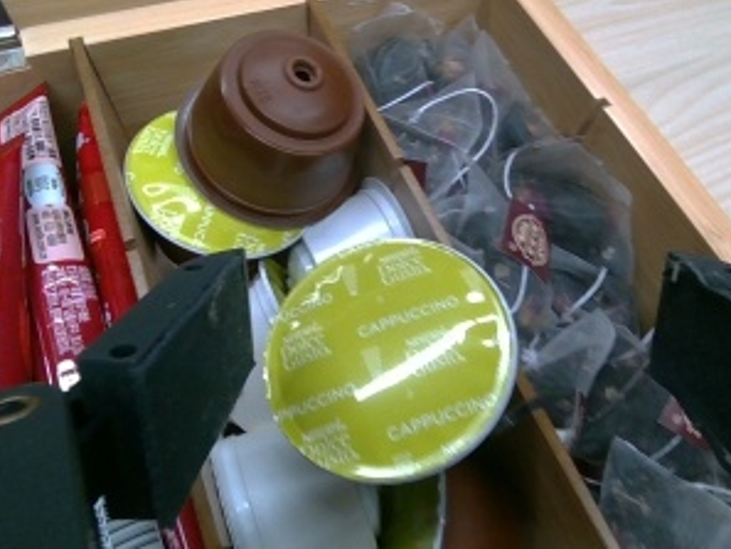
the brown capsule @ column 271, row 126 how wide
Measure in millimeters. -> 48 mm
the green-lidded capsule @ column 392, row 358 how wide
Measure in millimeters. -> 53 mm
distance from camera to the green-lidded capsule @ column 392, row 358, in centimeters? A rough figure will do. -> 11 cm
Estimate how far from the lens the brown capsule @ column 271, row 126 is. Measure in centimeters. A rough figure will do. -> 13 cm
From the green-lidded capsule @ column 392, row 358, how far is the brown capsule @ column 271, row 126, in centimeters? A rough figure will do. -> 6 cm
